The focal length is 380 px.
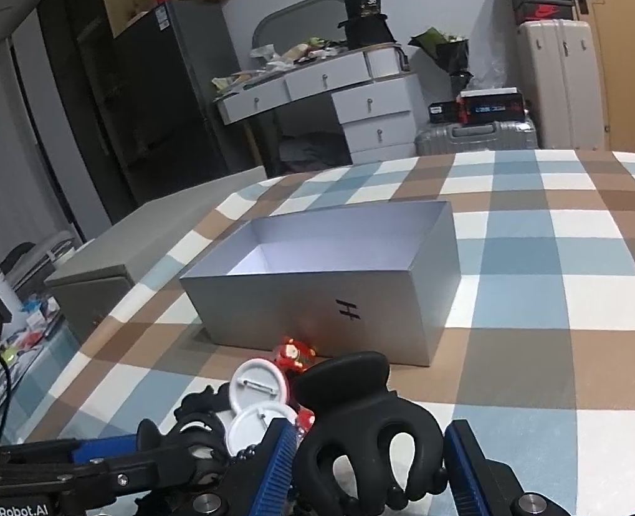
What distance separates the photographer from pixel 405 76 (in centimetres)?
156.2

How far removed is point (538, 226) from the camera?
310mm

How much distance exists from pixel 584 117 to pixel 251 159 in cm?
172.6

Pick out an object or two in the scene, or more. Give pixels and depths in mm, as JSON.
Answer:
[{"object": "silver box", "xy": [323, 296], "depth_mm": 216}, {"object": "checked table", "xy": [611, 334], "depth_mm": 174}]

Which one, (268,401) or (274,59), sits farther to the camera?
(274,59)

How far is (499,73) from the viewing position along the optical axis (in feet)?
4.719

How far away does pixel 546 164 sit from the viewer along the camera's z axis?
17.90 inches

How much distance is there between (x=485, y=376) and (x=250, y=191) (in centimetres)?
56.7

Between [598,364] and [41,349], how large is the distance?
1006 millimetres

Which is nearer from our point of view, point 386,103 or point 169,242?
point 169,242

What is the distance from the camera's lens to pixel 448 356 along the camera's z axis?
208mm

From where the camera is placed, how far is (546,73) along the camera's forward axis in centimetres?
120.9

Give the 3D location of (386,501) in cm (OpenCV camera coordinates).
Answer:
(1.8, 7.0, 9.3)

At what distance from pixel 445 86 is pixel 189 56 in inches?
53.15

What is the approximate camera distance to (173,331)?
35.1 centimetres

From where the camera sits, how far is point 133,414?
0.256 metres

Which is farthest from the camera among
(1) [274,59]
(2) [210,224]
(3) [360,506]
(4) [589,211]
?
(1) [274,59]

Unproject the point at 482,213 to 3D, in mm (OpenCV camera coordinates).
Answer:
(165, -50, 367)
